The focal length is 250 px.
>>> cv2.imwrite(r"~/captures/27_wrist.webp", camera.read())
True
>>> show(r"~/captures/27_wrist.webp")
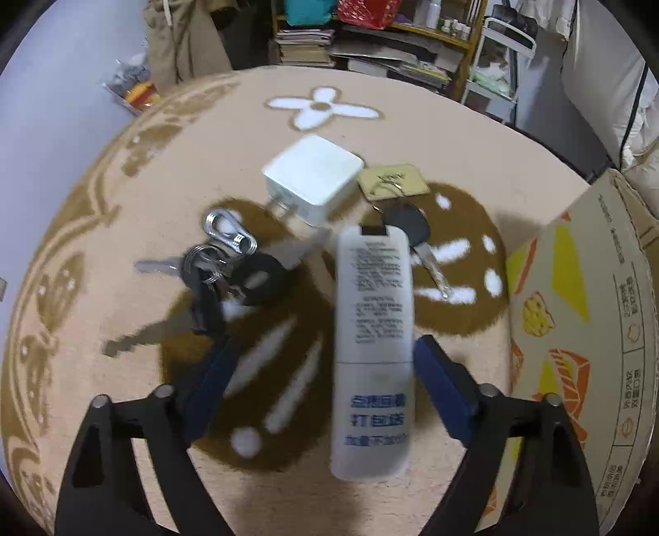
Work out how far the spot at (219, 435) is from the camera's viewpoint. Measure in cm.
10.9cm.
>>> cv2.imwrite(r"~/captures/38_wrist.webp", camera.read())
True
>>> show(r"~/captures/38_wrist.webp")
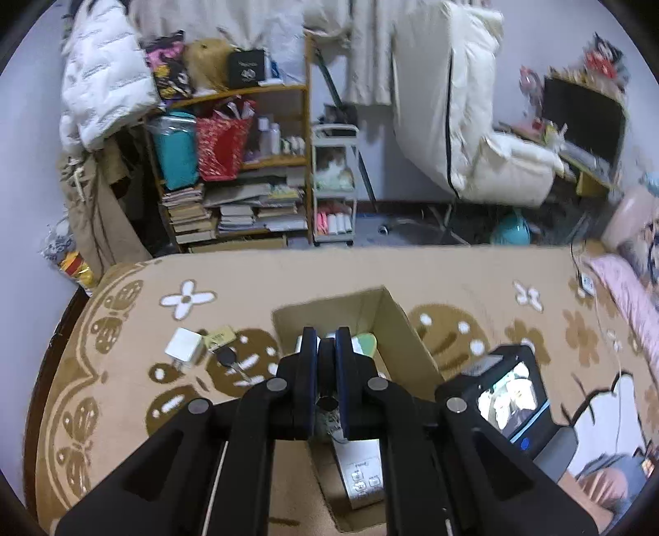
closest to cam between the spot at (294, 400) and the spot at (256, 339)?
The spot at (294, 400).
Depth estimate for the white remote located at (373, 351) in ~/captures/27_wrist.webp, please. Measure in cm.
11.6cm.
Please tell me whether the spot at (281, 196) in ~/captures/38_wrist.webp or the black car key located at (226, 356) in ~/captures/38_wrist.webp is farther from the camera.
The spot at (281, 196) in ~/captures/38_wrist.webp.
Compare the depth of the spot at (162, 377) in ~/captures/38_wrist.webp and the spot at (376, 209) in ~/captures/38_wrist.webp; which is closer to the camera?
The spot at (162, 377) in ~/captures/38_wrist.webp.
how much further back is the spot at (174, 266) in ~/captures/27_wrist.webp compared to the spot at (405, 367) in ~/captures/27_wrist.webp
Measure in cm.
3.0cm.
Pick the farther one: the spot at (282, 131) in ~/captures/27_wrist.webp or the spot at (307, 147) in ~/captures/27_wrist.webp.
The spot at (282, 131) in ~/captures/27_wrist.webp.
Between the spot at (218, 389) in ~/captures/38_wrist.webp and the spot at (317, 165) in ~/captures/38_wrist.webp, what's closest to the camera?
The spot at (218, 389) in ~/captures/38_wrist.webp.
